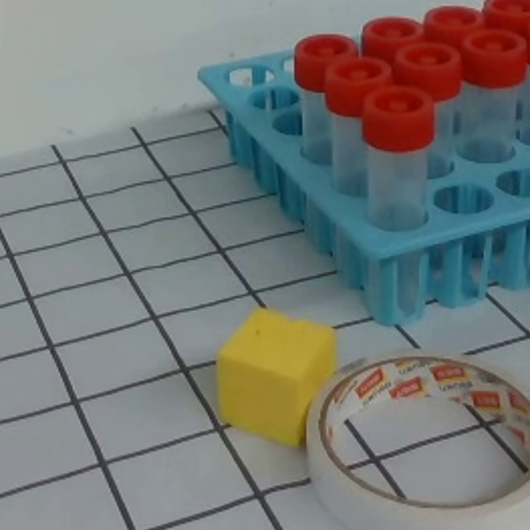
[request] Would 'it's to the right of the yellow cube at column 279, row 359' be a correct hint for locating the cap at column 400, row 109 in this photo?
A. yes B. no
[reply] A
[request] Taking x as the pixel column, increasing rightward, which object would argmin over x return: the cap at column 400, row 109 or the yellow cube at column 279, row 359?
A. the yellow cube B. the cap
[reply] A
